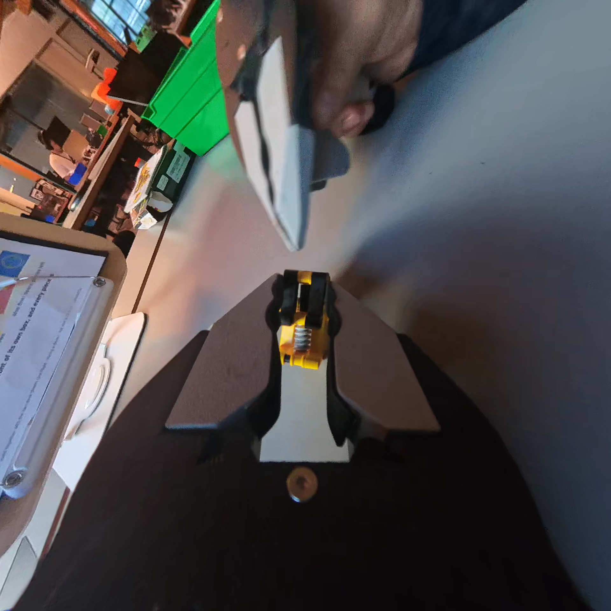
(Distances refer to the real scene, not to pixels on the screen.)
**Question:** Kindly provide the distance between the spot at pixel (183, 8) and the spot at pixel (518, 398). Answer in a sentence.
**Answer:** That's roughly 380.7 cm.

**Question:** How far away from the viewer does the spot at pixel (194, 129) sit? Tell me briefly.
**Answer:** 44.0 cm or so.

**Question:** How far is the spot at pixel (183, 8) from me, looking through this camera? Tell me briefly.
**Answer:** Looks like 238.1 cm.

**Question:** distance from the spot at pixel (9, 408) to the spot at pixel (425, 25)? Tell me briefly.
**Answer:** About 45.5 cm apart.

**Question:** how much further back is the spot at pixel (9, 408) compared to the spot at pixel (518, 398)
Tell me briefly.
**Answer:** 13.1 cm.

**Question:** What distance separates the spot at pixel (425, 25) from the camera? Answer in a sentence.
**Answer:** It's about 17.2 cm away.

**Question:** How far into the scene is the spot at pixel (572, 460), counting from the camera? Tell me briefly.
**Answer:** Somewhere near 8.9 cm.

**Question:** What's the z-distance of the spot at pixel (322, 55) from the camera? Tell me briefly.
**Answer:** Around 14.7 cm.

